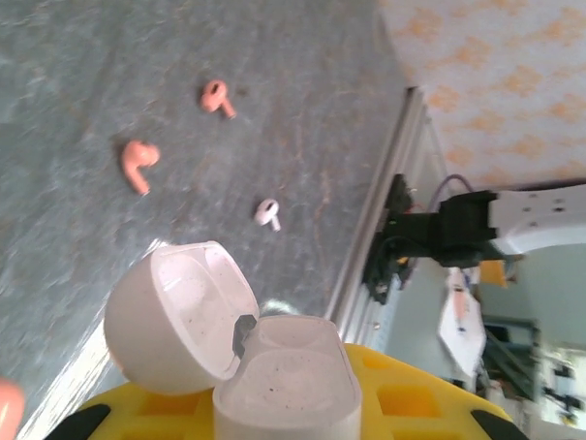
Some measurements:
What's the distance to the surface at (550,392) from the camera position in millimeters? 3036 mm
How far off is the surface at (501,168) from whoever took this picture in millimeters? 763 mm
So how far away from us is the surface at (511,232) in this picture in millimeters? 432 mm
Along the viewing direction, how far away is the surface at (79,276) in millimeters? 202 mm
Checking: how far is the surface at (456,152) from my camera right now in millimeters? 775 mm
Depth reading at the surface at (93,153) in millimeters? 210 mm
